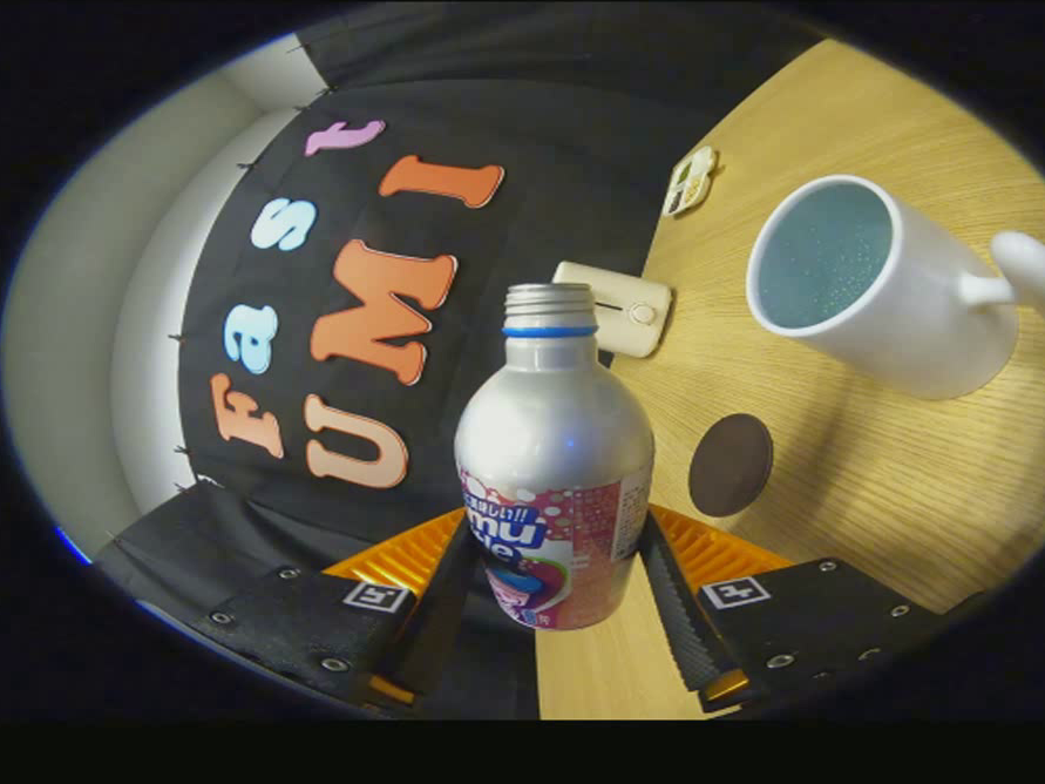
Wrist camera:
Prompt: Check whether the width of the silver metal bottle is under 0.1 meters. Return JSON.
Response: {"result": true}

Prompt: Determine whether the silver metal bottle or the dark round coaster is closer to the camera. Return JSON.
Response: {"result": "silver metal bottle"}

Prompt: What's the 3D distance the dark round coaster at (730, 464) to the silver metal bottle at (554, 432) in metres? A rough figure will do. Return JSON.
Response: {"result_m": 0.24}

